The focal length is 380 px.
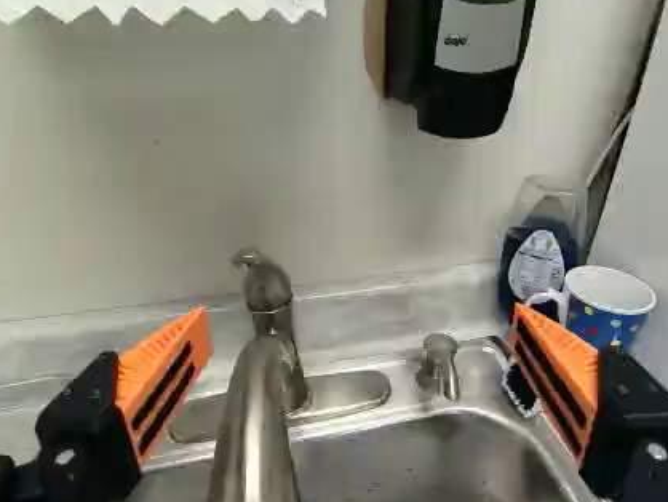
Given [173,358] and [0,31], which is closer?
[173,358]

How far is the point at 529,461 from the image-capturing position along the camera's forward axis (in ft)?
1.385

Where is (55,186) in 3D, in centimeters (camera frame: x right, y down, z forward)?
(-29.3, -6.9, 41.4)

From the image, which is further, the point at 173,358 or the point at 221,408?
the point at 221,408

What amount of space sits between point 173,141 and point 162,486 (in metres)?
0.372

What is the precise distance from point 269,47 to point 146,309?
35.2 centimetres

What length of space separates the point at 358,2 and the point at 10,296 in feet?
1.691

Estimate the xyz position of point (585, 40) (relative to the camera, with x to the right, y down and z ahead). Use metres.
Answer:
(0.293, -0.244, 0.410)

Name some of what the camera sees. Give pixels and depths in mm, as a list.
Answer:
- polka-dot mug (604, 323): 396 mm
- faucet (256, 454): 222 mm

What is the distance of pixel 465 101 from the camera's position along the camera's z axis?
0.335 metres

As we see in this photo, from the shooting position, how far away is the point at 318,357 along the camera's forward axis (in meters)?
0.548

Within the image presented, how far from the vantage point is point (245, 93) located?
39.4 cm

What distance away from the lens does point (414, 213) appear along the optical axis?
19.74 inches

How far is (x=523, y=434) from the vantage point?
0.433 m

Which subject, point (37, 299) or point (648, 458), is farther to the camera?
point (37, 299)

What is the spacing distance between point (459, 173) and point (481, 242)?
0.119 metres

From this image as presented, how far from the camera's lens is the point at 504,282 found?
529mm

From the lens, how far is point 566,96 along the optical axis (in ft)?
1.453
